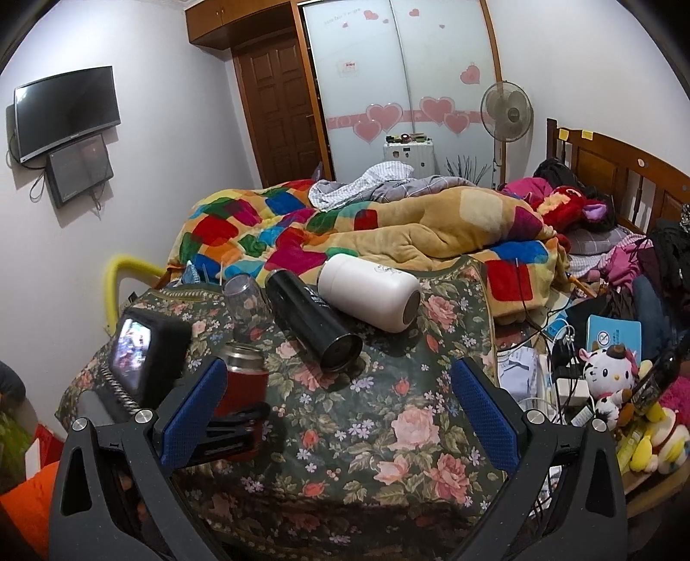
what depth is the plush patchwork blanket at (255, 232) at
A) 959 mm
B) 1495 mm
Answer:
A
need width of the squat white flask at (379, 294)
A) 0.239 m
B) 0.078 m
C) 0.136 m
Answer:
B
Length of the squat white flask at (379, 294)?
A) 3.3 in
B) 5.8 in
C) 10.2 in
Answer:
B
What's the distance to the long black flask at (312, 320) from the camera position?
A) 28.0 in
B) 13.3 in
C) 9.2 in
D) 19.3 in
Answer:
B
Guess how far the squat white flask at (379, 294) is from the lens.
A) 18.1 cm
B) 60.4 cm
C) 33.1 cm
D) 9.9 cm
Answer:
C
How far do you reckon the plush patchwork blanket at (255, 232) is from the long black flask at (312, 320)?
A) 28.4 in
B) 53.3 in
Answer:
A
